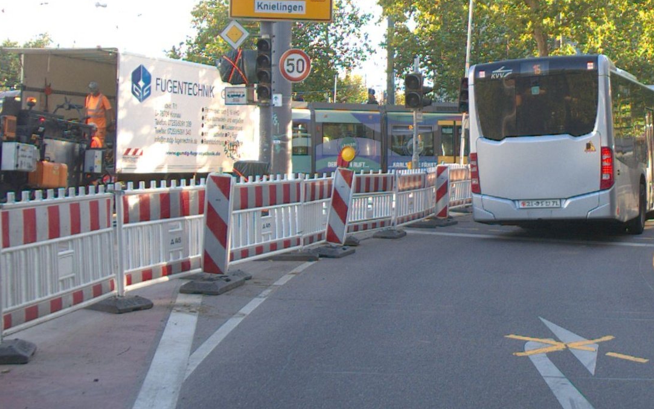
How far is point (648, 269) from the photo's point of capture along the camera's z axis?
12888mm

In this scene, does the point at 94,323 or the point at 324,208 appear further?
the point at 324,208

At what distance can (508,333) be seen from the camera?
8254 millimetres

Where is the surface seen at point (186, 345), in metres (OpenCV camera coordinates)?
(-1.07, 1.02, 7.68)

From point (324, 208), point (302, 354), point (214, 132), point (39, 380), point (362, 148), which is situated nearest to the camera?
point (39, 380)

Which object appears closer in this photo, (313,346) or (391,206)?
(313,346)

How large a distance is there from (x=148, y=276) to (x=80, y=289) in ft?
4.15

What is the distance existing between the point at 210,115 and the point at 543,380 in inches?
733

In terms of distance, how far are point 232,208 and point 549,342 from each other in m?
3.98

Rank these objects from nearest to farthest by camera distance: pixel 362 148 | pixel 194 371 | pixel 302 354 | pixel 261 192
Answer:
pixel 194 371 → pixel 302 354 → pixel 261 192 → pixel 362 148

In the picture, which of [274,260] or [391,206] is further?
[391,206]

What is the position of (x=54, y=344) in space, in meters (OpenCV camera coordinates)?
(-2.03, 0.99, 7.62)

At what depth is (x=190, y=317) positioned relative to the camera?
28.8 ft

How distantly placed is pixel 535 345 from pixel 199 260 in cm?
424

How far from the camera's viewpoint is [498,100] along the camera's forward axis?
16139mm

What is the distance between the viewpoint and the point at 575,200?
15605mm

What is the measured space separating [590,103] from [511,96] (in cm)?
132

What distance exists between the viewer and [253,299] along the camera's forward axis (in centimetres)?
981

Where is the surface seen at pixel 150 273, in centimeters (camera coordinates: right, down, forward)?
(-170, 63, 972)

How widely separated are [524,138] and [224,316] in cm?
846

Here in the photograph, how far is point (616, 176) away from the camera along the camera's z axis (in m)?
15.6

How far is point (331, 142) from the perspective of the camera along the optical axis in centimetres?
3941

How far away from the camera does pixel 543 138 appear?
15801 millimetres
